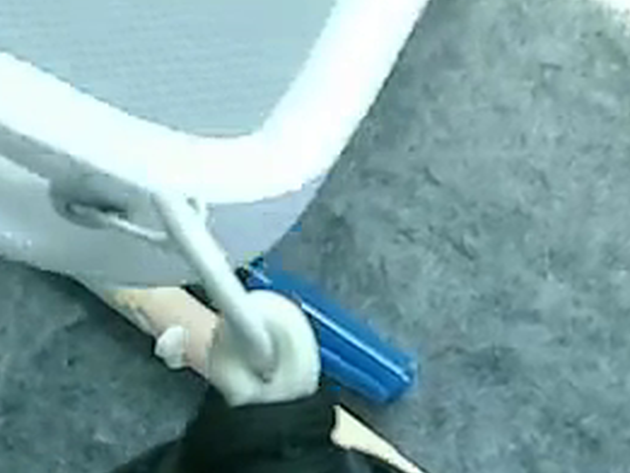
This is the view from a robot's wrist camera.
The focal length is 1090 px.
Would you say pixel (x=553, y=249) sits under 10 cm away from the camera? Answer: No
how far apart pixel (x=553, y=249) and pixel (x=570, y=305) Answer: 1.3 cm
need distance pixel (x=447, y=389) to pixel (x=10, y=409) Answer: 9.4 cm
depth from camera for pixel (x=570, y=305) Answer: 24.4 cm
